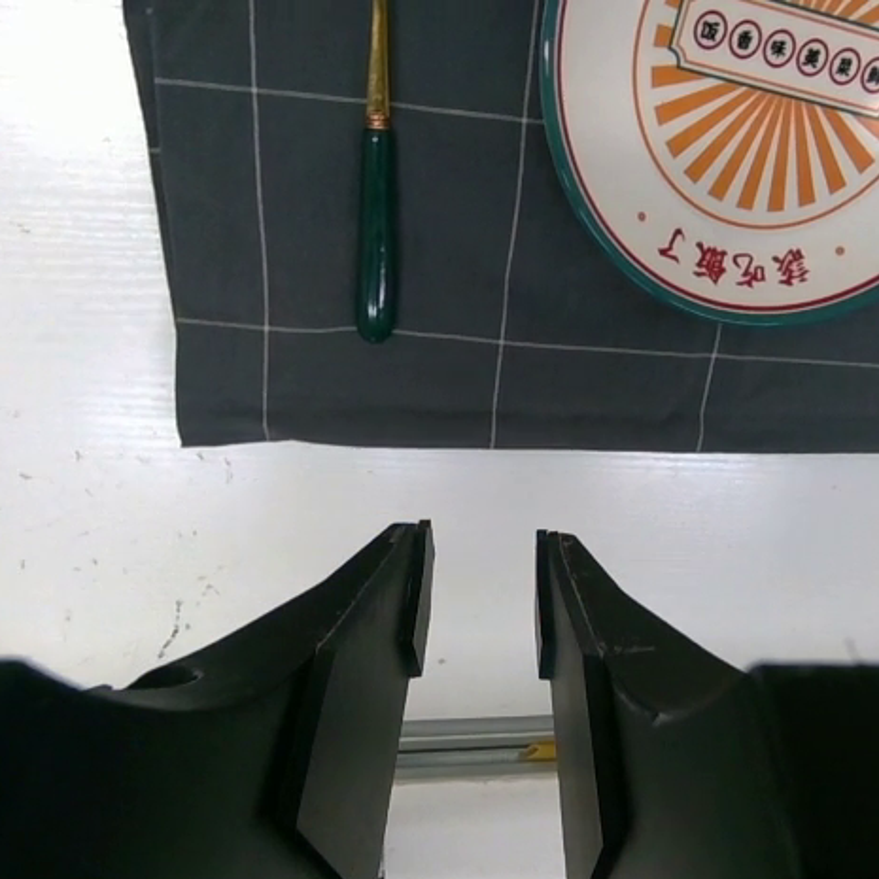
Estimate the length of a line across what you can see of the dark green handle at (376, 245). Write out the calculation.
Real span ≈ 8.1 cm
Edges: (376, 129), (376, 341)
Span in the image = 341 − 129 = 212 px
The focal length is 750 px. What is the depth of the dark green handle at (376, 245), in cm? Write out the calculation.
Distance = focal length × real span ÷ span in the image = 750 × 8.1 ÷ 212 = 28.7 cm
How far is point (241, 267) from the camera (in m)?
0.291
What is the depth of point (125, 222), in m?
0.282
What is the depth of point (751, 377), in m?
0.342
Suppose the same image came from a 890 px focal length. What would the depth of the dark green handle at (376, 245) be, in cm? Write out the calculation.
Distance = focal length × real span ÷ span in the image = 890 × 8.1 ÷ 212 = 34.0 cm
